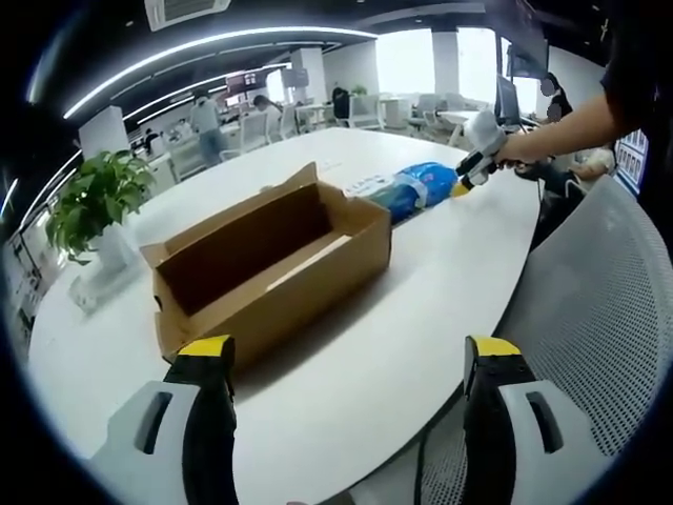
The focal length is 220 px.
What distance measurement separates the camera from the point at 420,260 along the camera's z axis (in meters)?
0.320

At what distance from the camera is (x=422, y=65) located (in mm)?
3639

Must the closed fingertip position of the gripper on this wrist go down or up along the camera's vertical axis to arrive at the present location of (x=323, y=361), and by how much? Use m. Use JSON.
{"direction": "down", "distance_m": 0.074}

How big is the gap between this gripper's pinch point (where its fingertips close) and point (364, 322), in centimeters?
13.5

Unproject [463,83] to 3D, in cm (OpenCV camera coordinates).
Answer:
(251.9, -346.1, 336.2)

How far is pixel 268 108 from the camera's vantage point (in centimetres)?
227.9

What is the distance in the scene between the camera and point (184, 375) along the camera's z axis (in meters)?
0.062

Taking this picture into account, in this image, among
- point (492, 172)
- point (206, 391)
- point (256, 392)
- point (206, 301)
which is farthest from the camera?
point (492, 172)

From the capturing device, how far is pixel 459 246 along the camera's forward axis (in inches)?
13.13

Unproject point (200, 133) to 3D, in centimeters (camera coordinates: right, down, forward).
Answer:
(-176.9, -136.1, 204.3)

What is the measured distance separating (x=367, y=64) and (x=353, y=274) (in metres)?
6.424

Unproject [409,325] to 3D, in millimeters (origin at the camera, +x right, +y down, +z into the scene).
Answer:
(74, 93, 241)

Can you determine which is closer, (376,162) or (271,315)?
(271,315)

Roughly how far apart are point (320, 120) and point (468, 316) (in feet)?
14.745

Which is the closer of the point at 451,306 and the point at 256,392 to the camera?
the point at 256,392

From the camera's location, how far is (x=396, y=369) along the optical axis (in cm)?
20.1

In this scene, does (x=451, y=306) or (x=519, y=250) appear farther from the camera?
(x=519, y=250)

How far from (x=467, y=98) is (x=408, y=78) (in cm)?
150.3

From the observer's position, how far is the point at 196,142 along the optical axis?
236.9 centimetres

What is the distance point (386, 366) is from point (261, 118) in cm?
259.9

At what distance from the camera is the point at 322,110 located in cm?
376.5

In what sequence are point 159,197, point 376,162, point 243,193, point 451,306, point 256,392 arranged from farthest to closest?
point 159,197 → point 376,162 → point 243,193 → point 451,306 → point 256,392

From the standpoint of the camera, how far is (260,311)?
0.615 feet

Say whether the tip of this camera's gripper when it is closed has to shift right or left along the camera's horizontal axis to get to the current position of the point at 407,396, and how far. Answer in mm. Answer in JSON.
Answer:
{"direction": "right", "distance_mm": 63}

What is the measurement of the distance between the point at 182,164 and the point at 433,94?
15.161 ft

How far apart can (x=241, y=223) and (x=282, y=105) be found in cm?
282.8

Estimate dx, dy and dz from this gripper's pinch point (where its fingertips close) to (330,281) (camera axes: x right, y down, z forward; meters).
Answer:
(-0.013, -0.012, 0.113)
